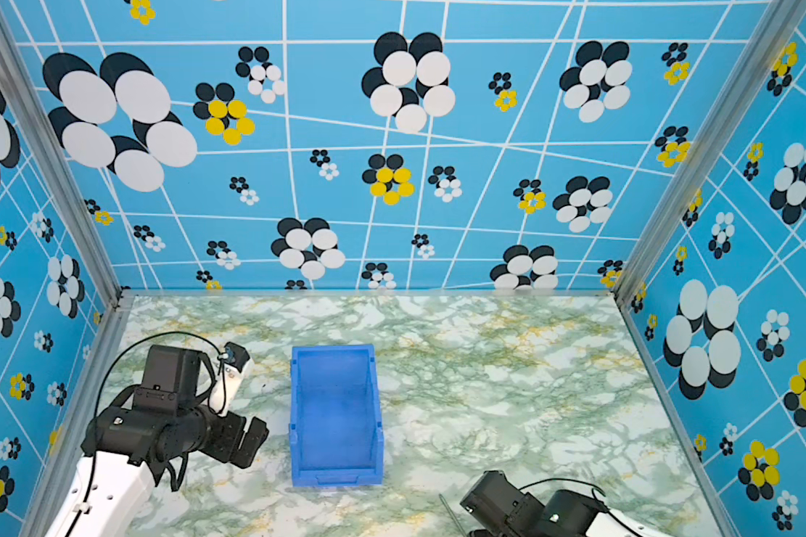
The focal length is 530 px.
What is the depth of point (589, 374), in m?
1.08
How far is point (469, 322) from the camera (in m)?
1.17
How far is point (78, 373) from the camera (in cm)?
113.8
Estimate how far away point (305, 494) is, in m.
0.93
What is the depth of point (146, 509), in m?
0.91
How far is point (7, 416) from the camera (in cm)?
90.1
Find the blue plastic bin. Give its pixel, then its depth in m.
(334, 411), 1.027 m
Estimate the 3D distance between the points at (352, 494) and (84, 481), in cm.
52.6
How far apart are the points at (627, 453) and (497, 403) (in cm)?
24.1
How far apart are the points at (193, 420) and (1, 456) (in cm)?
46.0
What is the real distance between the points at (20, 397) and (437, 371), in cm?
77.5
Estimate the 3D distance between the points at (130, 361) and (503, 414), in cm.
76.0
